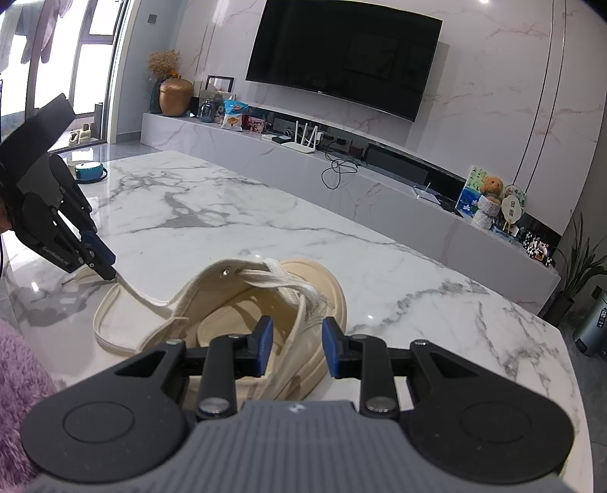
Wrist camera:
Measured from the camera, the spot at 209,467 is 3.8 centimetres away.
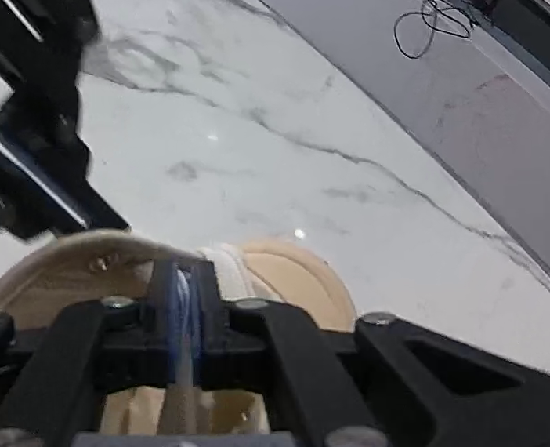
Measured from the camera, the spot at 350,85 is 58.0 centimetres away.
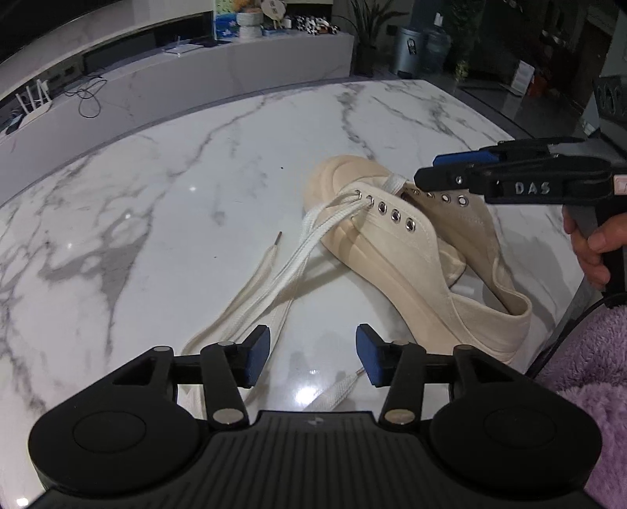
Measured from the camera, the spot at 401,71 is 176.3 centimetres away.
